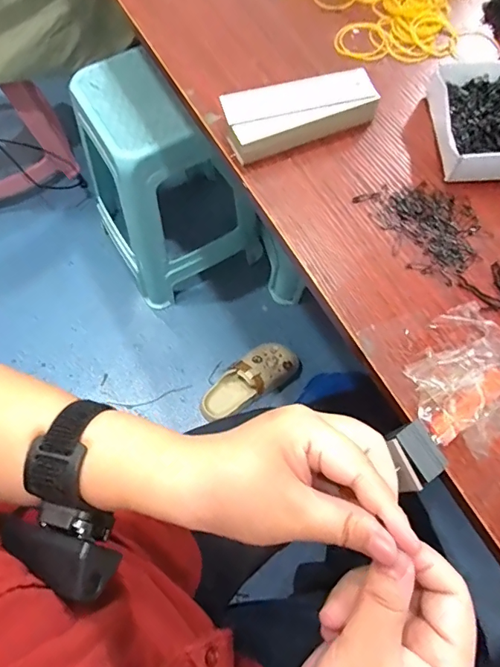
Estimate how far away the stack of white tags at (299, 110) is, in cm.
37.0
